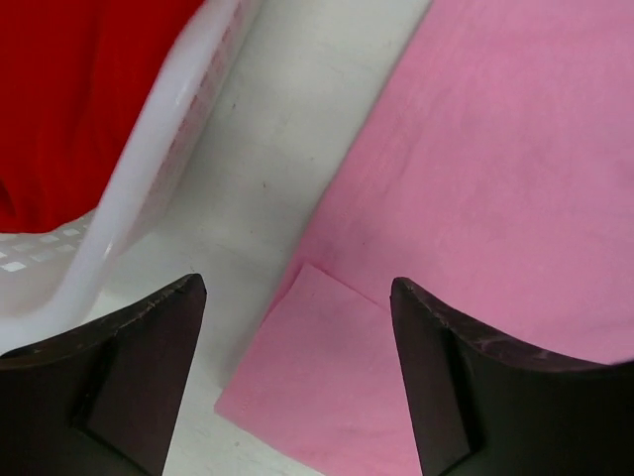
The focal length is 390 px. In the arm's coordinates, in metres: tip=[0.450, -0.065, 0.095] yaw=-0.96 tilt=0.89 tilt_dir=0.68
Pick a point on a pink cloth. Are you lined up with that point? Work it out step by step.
Pink cloth: pixel (482, 185)
Spot straight below the gripper: (312, 270)
Gap right in the image ≈ 0.093 m
Gap up in the image ≈ 0.048 m
Image right, in the arm's axes = (cos(yaw), sin(yaw)) = (cos(-0.96), sin(-0.96)) = (0.574, -0.819)
Image up, in the arm's axes = (-sin(yaw), cos(yaw)) = (0.819, 0.574)
Move = gap right × image right + gap up × image up = 0.093 × (0.574, -0.819) + 0.048 × (0.819, 0.574) = (0.093, -0.049) m
Goal = tip + move = (0.450, -0.065) + (0.093, -0.049) = (0.543, -0.114) m
Distance to move = √(0.093² + (-0.049)²) = 0.105 m
Lined up (within 0.02 m)? 0.105 ≥ 0.02, so no
